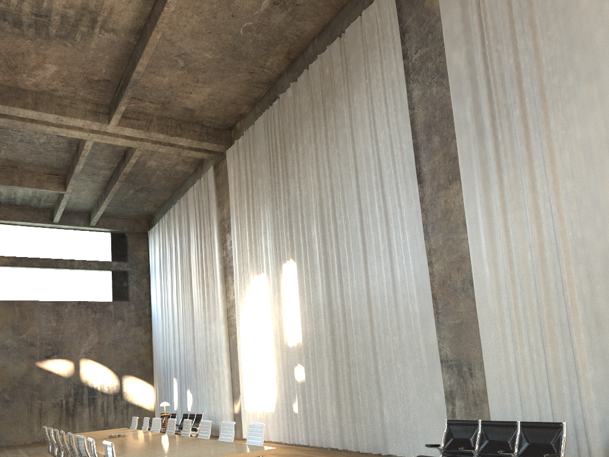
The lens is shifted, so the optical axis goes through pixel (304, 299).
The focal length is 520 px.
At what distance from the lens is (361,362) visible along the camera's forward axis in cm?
1030

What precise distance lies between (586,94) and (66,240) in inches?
1921

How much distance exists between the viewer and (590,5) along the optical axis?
6.49 meters

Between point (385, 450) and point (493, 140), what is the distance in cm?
560

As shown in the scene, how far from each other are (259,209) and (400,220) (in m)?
5.66

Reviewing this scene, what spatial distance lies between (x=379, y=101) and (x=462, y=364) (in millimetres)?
5141

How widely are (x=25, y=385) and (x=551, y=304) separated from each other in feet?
65.0

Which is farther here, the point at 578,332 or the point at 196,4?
the point at 196,4

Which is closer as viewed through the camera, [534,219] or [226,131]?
[534,219]

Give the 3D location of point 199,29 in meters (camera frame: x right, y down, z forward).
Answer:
(-2.32, -5.95, 11.54)

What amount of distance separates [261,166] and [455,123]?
678cm

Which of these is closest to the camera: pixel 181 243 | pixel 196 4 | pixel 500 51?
pixel 500 51

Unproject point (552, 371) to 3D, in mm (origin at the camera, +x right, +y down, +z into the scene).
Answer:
(3227, 933, 6793)

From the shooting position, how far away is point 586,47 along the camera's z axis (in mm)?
6526

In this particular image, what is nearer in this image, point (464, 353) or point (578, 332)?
point (578, 332)

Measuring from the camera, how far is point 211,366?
16.8m

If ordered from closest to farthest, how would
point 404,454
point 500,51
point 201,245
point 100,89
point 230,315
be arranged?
point 500,51
point 404,454
point 100,89
point 230,315
point 201,245

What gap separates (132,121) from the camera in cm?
1460

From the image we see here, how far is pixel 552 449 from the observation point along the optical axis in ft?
19.5

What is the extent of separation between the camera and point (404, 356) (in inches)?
364

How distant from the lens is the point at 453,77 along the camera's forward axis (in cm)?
836

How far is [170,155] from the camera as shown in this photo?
57.5ft

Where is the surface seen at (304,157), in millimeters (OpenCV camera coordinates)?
(-7, -3309, 12200)
